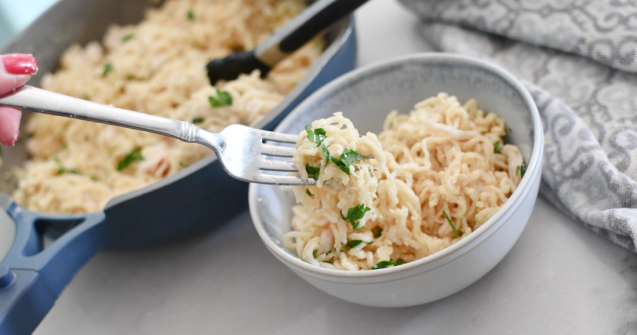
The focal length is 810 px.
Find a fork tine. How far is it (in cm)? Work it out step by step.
Location: (282, 180)
Endpoints: (255, 178), (316, 182)
Size in pixels = √((316 - 255)² + (182 - 178)²) = 61 px
Real size ≈ 3.1 cm
Distance from the camera = focal length · real size / size in pixels = 810 · 3.1 / 61 = 41.2 cm
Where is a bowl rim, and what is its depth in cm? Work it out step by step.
Location: (460, 243)
Endpoints: (276, 254), (534, 103)
Size in pixels = √((534 - 276)² + (254 - 103)²) = 299 px
Real size ≈ 14.6 cm
Distance from the camera = focal length · real size / size in pixels = 810 · 14.6 / 299 = 39.6 cm
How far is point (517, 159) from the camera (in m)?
0.43
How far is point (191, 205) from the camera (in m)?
0.47
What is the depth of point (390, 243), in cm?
41.7
